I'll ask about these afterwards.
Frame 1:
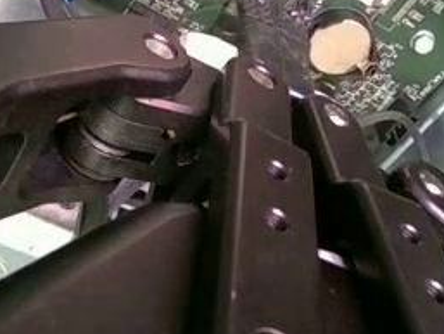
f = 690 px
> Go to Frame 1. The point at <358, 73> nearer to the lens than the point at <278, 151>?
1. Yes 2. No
2.
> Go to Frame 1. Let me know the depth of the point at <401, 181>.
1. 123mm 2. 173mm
1.
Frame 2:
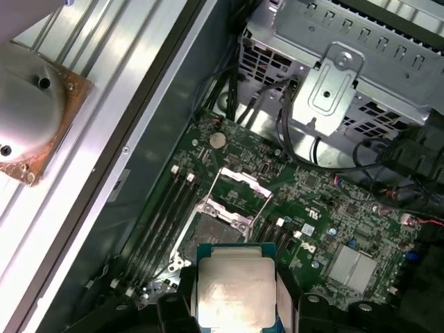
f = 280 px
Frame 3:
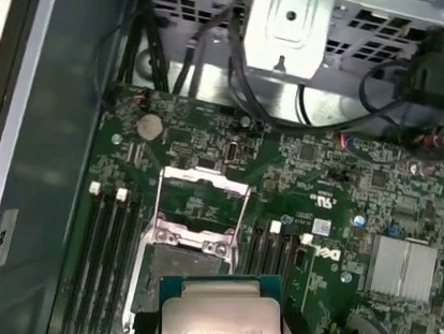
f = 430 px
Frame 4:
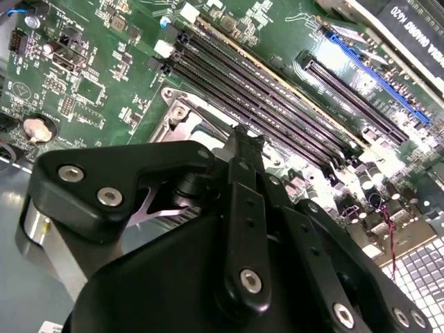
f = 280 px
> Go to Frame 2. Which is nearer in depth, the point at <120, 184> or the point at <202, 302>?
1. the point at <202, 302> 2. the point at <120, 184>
1.
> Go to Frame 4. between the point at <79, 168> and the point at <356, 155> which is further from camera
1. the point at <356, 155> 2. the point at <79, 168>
1.
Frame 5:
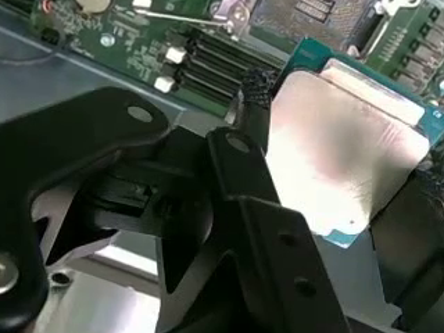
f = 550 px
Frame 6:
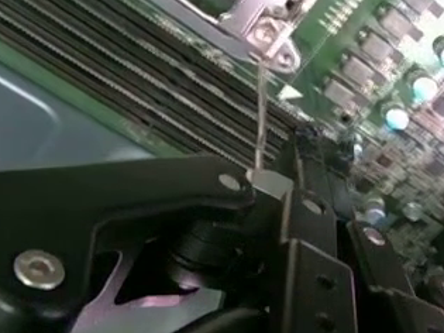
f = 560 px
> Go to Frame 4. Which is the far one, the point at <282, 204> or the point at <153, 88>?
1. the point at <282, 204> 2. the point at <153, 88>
2.
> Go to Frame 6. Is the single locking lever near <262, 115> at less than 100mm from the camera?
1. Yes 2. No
2.
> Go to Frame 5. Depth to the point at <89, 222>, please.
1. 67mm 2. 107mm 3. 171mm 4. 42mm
2.
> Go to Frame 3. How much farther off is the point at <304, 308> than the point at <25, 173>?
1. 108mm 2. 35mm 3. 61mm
1.
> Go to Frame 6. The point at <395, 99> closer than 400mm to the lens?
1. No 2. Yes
2.
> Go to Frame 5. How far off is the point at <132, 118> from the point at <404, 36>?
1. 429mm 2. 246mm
2.
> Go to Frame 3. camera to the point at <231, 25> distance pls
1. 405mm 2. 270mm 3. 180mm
2.
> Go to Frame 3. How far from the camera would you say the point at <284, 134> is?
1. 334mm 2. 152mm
1.
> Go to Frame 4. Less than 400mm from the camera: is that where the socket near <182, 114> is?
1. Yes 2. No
1.
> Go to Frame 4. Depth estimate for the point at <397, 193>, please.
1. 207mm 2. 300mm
1.
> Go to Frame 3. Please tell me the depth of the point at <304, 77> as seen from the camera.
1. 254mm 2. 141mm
1.
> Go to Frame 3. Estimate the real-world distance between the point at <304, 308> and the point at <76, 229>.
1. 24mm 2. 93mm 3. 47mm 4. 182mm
4.
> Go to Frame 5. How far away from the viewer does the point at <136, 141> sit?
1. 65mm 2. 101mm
2.
